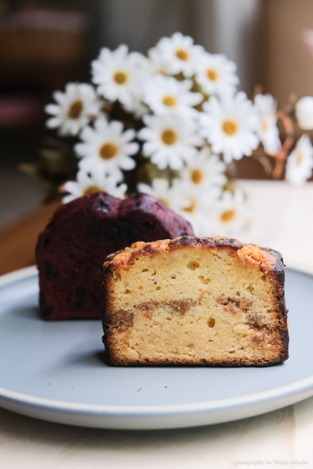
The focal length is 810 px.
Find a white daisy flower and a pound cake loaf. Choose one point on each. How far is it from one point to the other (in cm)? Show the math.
White daisy flower: at (231, 126), depth ≈ 49.7 cm
Pound cake loaf: at (194, 303), depth ≈ 34.4 cm
Difference across the image ≈ 10.0 cm
Depth difference = 49.7 - 34.4 = 15.3 cm
Straight-line distance = √(difference across the image² + depth difference²) = √(10.0² + 15.3²) = 18.3 cm
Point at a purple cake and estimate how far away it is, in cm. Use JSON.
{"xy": [92, 245], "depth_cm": 40.2}
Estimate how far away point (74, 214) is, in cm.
39.7
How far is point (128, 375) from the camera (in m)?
0.335
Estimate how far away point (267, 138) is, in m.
0.529
